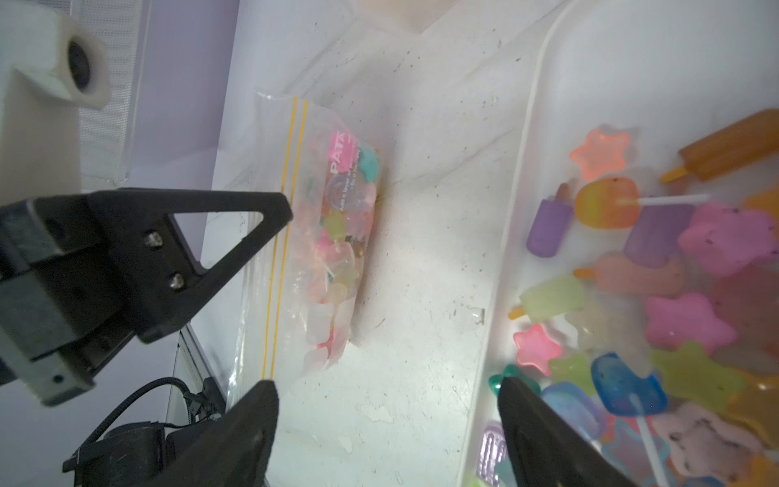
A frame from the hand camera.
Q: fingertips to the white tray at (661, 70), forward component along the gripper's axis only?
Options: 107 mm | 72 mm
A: 72 mm
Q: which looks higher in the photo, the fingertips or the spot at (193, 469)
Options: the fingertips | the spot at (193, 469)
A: the fingertips
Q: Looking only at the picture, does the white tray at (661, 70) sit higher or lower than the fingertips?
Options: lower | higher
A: higher
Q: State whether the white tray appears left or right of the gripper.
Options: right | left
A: right
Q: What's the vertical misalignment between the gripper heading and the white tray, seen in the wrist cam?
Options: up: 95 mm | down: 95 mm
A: up: 95 mm
